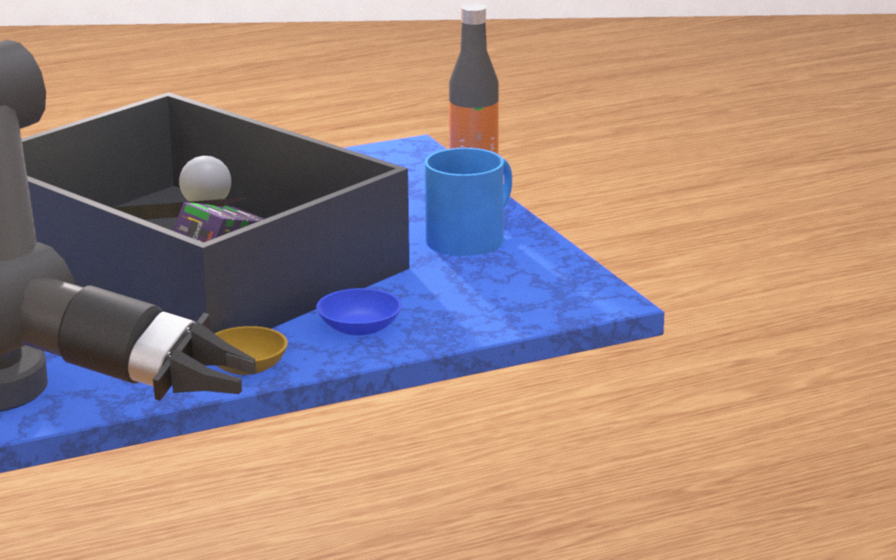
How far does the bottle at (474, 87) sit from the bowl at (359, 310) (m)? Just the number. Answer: 0.39
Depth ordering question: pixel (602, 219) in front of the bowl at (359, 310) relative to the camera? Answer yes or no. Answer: No.
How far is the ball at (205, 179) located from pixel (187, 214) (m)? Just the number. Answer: 0.09
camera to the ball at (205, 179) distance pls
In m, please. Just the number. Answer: 2.27
